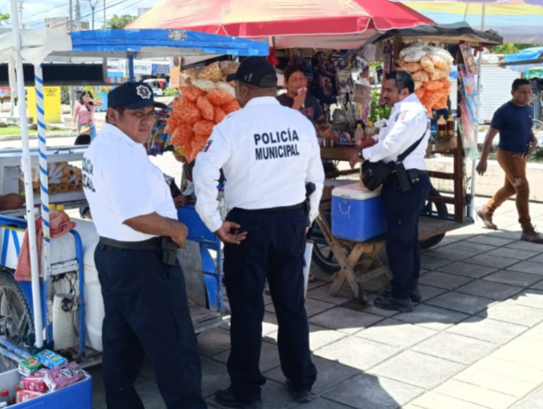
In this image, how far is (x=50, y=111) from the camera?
87.5 feet

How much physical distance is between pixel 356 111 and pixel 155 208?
16.9 ft

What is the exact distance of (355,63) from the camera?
8.03m

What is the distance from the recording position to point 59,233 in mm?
4010

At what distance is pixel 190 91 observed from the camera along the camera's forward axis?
5.35 metres

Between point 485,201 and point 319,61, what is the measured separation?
4201 mm

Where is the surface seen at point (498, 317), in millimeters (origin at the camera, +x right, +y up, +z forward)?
(1761, -871, 5558)

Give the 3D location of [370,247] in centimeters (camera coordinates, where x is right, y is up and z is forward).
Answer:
(84, -35, 601)

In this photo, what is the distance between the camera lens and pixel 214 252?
4927 millimetres

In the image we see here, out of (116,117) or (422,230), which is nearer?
(116,117)

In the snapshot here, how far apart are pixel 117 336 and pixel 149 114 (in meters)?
1.11

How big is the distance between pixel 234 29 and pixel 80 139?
156 centimetres

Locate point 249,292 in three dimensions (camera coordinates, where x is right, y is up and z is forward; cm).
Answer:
(-12, -48, 400)

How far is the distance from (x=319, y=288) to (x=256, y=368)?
2456 millimetres

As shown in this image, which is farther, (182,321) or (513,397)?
(513,397)

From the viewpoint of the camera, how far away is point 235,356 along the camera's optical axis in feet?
13.4

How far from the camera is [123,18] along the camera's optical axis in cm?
6226

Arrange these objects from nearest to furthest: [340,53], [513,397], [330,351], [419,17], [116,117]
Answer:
[116,117] < [513,397] < [330,351] < [419,17] < [340,53]

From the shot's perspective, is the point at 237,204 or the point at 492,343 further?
the point at 492,343

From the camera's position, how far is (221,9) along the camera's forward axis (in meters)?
6.28

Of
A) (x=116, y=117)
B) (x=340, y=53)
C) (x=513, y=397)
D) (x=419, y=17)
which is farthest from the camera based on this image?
(x=340, y=53)

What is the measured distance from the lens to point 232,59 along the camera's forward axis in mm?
5378

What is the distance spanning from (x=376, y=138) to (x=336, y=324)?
1.94m
